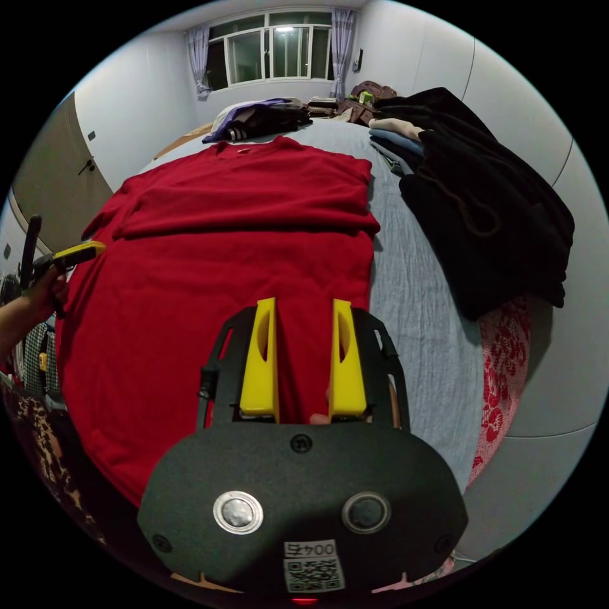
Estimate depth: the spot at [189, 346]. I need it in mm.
Its depth is about 151 mm.
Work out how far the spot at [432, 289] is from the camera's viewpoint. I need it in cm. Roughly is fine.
It's 19 cm away.
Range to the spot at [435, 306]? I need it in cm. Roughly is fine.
That's 18 cm.
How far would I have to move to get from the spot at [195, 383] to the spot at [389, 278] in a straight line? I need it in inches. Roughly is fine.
I get 9 in.
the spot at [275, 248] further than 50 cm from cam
nope
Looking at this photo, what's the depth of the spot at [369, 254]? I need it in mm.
184 mm.
